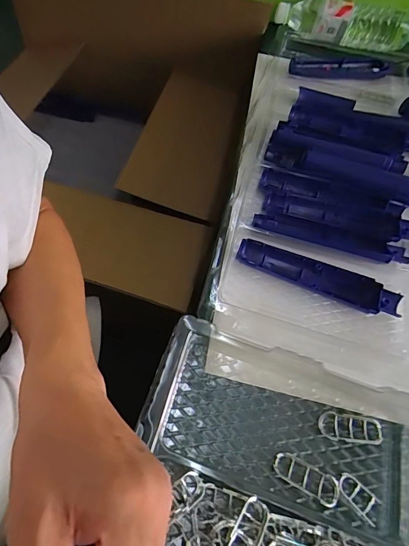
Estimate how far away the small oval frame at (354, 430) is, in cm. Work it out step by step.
Opposite edges: (317, 423), (382, 434)
Real size ~ 5.8 cm
Size in the image = sqrt((382 - 317)**2 + (434 - 423)**2) = 66 px
Focal length ~ 370 px
Depth = focal length * real size / size in the image = 370 * 5.8 / 66 = 32.5 cm
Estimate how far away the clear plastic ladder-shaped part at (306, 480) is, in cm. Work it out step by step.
Opposite edges: (275, 457), (339, 498)
Real size ~ 6.3 cm
Size in the image = sqrt((339 - 275)**2 + (498 - 457)**2) = 76 px
Depth = focal length * real size / size in the image = 370 * 6.3 / 76 = 30.7 cm
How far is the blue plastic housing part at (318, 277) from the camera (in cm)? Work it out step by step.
Opposite edges: (239, 244), (398, 307)
Real size ~ 18.5 cm
Size in the image = sqrt((398 - 239)**2 + (307 - 244)**2) = 171 px
Depth = focal length * real size / size in the image = 370 * 18.5 / 171 = 40.0 cm
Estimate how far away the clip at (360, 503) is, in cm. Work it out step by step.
Opposite edges: (341, 473), (375, 527)
Real size ~ 5.1 cm
Size in the image = sqrt((375 - 341)**2 + (527 - 473)**2) = 64 px
Depth = focal length * real size / size in the image = 370 * 5.1 / 64 = 29.5 cm
